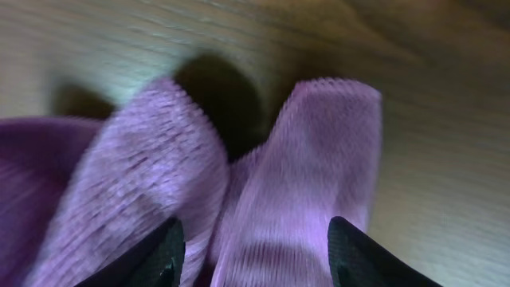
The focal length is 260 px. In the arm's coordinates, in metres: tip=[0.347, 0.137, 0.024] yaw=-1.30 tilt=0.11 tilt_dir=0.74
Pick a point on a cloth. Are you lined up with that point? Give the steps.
Cloth: at (256, 206)
Going straight down, the gripper lands at: (255, 203)
Offset right in the picture ≈ 0.001 m
Offset up in the picture ≈ -0.001 m
Picture right, in the arm's axes = (cos(yaw), sin(yaw)) = (cos(-1.30), sin(-1.30)) = (0.267, -0.964)
Picture up, in the arm's axes = (-sin(yaw), cos(yaw)) = (0.964, 0.267)
Move = offset right · picture right + offset up · picture up = 0.001 · (0.267, -0.964) + (-0.001) · (0.964, 0.267) = (-0.001, -0.001) m
New position = tip + move = (0.347, 0.137) + (-0.001, -0.001) = (0.346, 0.136) m
Distance to move = √((-0.001)² + (-0.001)²) = 0.001 m
Lined up (within 0.02 m)? 0.001 < 0.02, so yes
